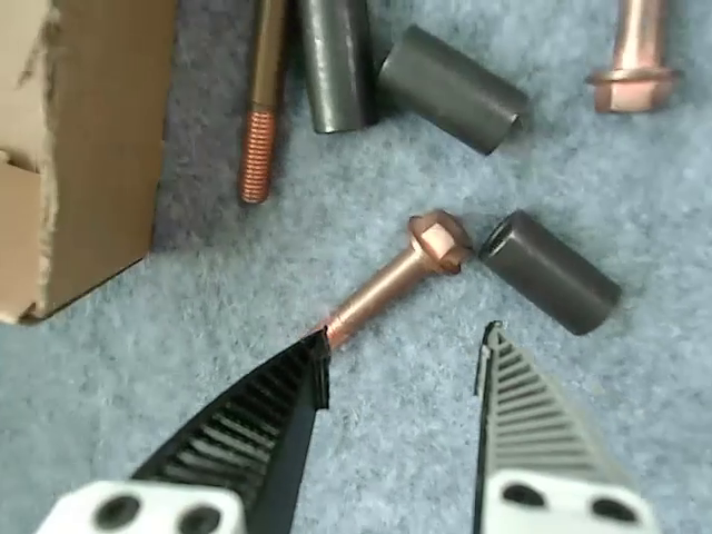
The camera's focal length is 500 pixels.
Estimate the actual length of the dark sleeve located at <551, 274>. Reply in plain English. The estimated length of the dark sleeve located at <551, 274> is 1.4 inches.
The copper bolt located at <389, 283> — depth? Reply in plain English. Measured from the camera, the copper bolt located at <389, 283> is 5.7 inches away.
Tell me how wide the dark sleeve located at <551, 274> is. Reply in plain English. For the dark sleeve located at <551, 274>, the width is 0.7 inches.
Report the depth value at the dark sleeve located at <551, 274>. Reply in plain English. The dark sleeve located at <551, 274> sits 5.1 inches from the camera.
